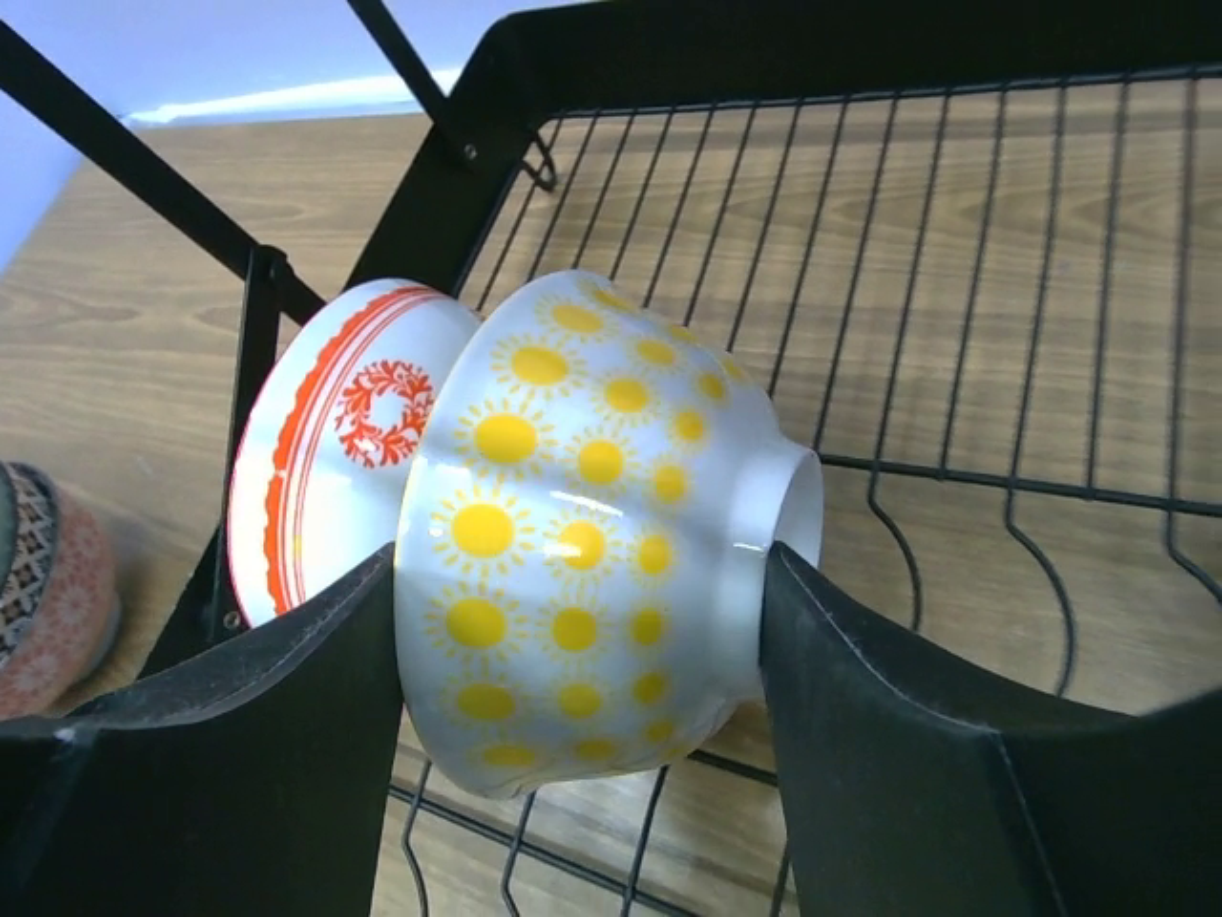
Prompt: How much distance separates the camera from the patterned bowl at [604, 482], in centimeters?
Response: Somewhere near 12.6 cm.

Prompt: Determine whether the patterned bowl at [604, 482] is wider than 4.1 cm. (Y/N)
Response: Y.

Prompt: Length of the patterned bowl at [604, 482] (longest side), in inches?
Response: I'd put the patterned bowl at [604, 482] at 3.8 in.

